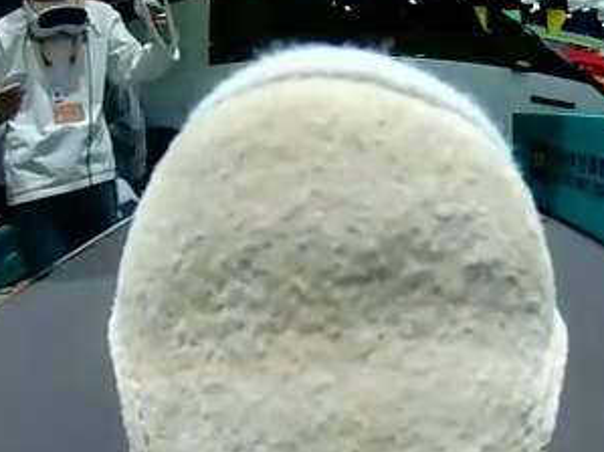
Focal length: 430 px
(1) For this image, determine the depth of the point at 532,184. Use inches. Use a full sentence.
Solution: Seen from the camera, the point at 532,184 lies at a depth of 22.2 in.
(2) For this image, determine the depth of the point at 540,142. Use inches. Use a full sentence.
Solution: Seen from the camera, the point at 540,142 lies at a depth of 21.0 in.
(3) For this image, determine the depth of the point at 550,178. Use inches. Use a full sentence.
Solution: Seen from the camera, the point at 550,178 lies at a depth of 19.9 in.
(4) For this image, determine the depth of the point at 354,33. Use inches. Use a full sentence.
Solution: Seen from the camera, the point at 354,33 lies at a depth of 97.9 in.
(5) For this image, determine the depth of the point at 570,265. Use inches. Use a full sentence.
Solution: Seen from the camera, the point at 570,265 lies at a depth of 12.7 in.
